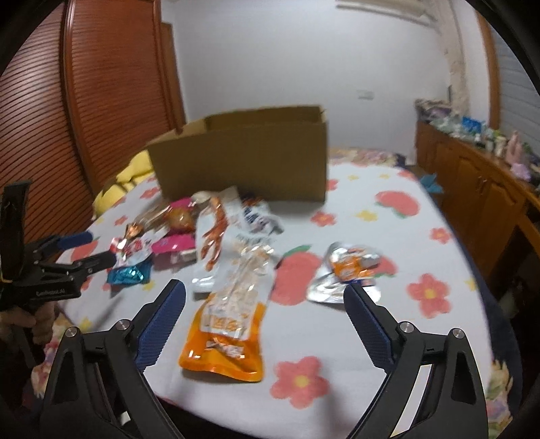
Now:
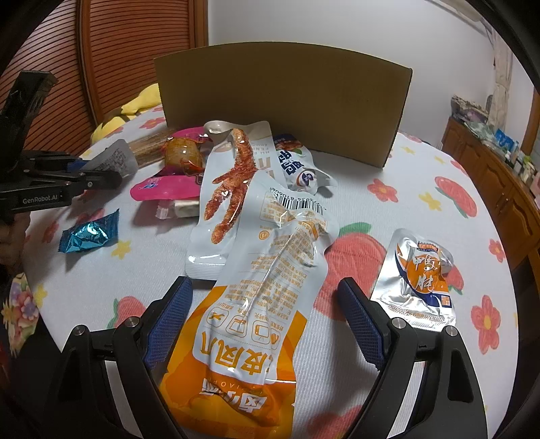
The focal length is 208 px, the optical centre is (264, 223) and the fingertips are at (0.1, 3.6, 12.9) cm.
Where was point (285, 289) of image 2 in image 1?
[248, 288]
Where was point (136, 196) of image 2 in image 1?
[156, 251]
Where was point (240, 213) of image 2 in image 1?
[221, 252]
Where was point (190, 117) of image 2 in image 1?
[180, 188]
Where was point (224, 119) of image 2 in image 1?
[205, 188]
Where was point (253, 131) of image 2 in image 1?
[225, 196]
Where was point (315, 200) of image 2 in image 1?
[267, 237]
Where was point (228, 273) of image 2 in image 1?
[217, 285]
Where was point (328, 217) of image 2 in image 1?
[276, 246]
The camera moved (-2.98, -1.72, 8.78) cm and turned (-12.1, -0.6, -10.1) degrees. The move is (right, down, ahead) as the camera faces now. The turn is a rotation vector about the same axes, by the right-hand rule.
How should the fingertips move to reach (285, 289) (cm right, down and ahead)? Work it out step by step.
Same point in image 1: (248, 288)
Lens distortion: small
Corrected for the turn = (248, 288) rotated by (12.1, 0.6, 10.1) degrees = (244, 239)
Shift in y = 239 - 289 = -50 px
Pixels from centre = 239 - 223 = 16 px
Depth = (focal length × move down - pixels from centre × move ahead) / shift = (208 × (-1.72) - 16 × 8.78) / (-50) = (-357.76 - 140.48) / (-50) = -498.24 / (-50) = 10.0 cm
Right of the camera ≈ 1.1 cm
Down from the camera ≈ 3.3 cm
From the fingertips = (right, down, depth) - fingertips = (1.1, 3.3, 10.0) - (0.1, 3.6, 12.9) = (1.0, -0.3, -2.9) cm
If I closed now, would that point be between the fingertips? maybe
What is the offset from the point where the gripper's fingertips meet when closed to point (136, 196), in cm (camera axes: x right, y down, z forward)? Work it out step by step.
Same point in image 1: (156, 251)
Lens distortion: large, but it has little effect on this depth
Corrected for the turn = (156, 251) rotated by (12.1, 0.6, 10.1) degrees = (159, 188)
Shift in x = 159 - 136 = 23 px
Pixels from centre = 159 - 264 = -105 px
Depth = (focal length × move right - pixels from centre × move ahead) / shift = (208 × (-2.98) - (-105) × 8.78) / 23 = (-619.84 - (-921.9)) / 23 = 302.06 / 23 = 13.1 cm
Right of the camera ≈ -9.3 cm
Down from the camera ≈ -2.0 cm
From the fingertips = (right, down, depth) - fingertips = (-9.3, -2.0, 13.1) - (0.1, 3.6, 12.9) = (-9.4, -5.6, 0.2) cm
If I closed now, would that point be between the fingertips? no
